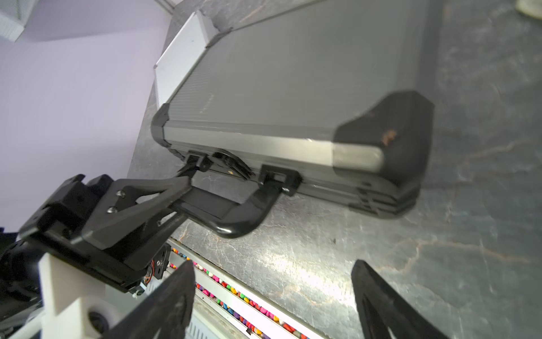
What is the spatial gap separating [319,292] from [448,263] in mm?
144

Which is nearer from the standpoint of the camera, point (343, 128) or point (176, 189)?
point (343, 128)

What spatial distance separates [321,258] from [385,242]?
81 millimetres

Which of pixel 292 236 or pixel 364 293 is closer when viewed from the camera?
pixel 364 293

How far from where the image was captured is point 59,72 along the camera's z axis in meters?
0.539

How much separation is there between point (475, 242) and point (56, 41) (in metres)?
0.962

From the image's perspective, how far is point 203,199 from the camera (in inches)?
6.58

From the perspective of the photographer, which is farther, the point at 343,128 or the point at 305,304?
the point at 305,304

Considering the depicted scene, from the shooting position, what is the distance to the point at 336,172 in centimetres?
13.0

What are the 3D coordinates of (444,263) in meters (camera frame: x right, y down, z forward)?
(0.176, 0.094, 0.194)

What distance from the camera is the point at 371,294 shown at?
7.7 centimetres

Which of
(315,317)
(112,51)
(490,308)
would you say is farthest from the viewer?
(112,51)

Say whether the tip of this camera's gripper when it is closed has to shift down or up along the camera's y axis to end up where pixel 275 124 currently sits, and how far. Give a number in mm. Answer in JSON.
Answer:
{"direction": "up", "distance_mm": 81}

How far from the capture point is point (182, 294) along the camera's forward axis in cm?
8.4

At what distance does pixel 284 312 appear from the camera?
0.885 ft

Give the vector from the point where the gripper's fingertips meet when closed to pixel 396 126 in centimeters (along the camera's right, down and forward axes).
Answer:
(7.2, -7.2, 1.6)

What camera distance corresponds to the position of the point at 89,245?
14.8 cm

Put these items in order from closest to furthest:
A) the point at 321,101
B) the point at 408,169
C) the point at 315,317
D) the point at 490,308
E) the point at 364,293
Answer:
the point at 364,293
the point at 408,169
the point at 321,101
the point at 490,308
the point at 315,317

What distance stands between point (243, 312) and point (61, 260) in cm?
24.8

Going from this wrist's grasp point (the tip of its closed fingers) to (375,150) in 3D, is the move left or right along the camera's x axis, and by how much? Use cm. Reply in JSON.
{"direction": "right", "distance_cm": 6.0}

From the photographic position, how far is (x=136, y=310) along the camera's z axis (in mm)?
64

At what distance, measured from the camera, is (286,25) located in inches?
8.82

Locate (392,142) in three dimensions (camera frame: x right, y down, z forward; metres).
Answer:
(0.069, -0.012, 0.109)

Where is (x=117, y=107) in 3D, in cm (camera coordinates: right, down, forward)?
(-53.1, -18.2, 64.8)

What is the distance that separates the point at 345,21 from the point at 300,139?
121mm

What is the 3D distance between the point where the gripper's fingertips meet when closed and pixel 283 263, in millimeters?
208

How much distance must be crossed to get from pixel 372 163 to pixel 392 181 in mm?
16
